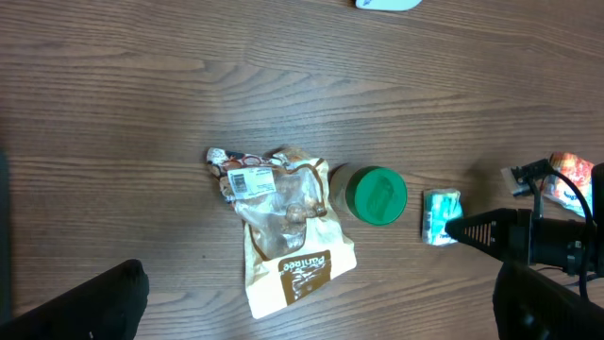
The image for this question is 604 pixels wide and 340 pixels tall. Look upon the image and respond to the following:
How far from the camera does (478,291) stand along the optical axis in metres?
0.493

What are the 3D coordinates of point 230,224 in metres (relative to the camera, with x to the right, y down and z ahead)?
(-0.092, 0.067, 0.387)

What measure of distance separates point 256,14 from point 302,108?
0.413 ft

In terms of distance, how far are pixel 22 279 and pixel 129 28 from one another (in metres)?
0.304

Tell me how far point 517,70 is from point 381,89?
238 mm

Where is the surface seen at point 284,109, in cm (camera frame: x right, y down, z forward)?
(-2.4, -7.9, 39.1)

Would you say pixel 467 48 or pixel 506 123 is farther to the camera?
pixel 506 123

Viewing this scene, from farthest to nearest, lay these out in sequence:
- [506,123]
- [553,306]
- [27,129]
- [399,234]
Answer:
[506,123] > [399,234] > [27,129] > [553,306]

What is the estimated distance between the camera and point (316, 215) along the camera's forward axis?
0.383m

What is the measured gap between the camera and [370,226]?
1.428 feet

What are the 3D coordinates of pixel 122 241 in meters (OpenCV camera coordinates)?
(-0.214, 0.083, 0.359)

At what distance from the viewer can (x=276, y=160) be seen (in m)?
0.360

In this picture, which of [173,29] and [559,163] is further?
[559,163]

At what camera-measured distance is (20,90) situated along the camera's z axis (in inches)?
12.66

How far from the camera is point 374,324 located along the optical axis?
45.2 cm

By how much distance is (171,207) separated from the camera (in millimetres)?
368

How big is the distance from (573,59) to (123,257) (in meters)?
0.731

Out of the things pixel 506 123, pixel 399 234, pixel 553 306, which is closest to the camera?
pixel 553 306

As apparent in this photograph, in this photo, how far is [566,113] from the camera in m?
0.507

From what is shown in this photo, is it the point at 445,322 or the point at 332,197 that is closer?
the point at 332,197

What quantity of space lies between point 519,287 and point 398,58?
15.60 inches

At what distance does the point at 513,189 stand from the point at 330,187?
0.770 ft

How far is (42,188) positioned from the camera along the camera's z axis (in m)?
0.335
